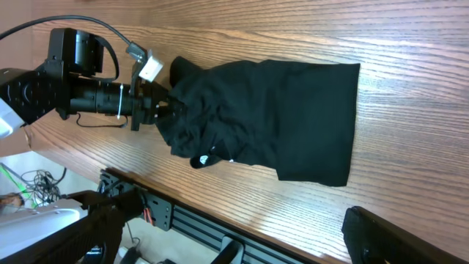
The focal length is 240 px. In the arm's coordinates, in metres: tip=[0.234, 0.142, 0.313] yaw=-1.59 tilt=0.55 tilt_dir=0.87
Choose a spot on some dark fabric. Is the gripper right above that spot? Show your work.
Dark fabric: pixel (264, 113)
Spot straight below the gripper: (317, 137)
Gap right in the picture ≈ -0.087 m
Gap up in the picture ≈ 0.035 m
Picture right, in the arm's axes = (cos(yaw), sin(yaw)) = (cos(-1.59), sin(-1.59)) = (-0.019, -1.000)
Picture up, in the arm's axes = (-sin(yaw), cos(yaw)) = (1.000, -0.019)
Move = gap right × picture right + gap up × picture up = -0.087 × (-0.019, -1.000) + 0.035 × (1.000, -0.019) = (0.037, 0.086) m
Target = tip + move = (0.234, 0.142) + (0.037, 0.086) = (0.271, 0.228) m
Length of the move = √(0.037² + 0.086²) = 0.094 m
Lined up (within 0.02 m)? 0.094 ≥ 0.02, so no
